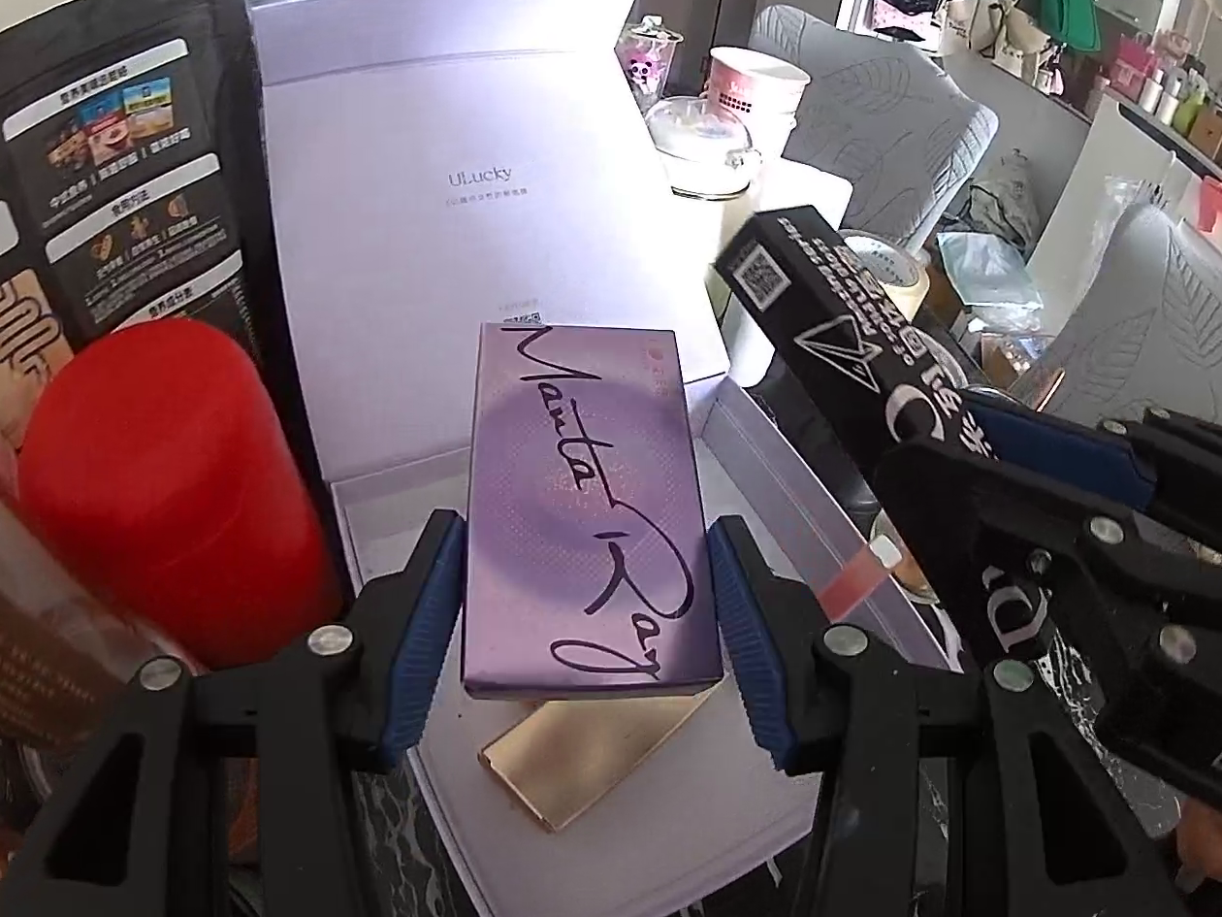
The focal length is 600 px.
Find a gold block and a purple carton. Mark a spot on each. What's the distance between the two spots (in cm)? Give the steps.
Gold block: at (584, 765), depth ≈ 19.1 cm
Purple carton: at (588, 510), depth ≈ 11.8 cm
Offset across the image ≈ 12.1 cm
Depth offset = 19.1 - 11.8 = 7.3 cm
Total distance = sqrt(offset across the image^2 + depth offset^2) = sqrt(12.1^2 + 7.3^2) = 14.1 cm
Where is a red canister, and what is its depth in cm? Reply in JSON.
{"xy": [169, 492], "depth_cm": 14.2}
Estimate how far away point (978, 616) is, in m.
0.100
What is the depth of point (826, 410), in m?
0.119
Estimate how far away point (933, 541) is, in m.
0.101
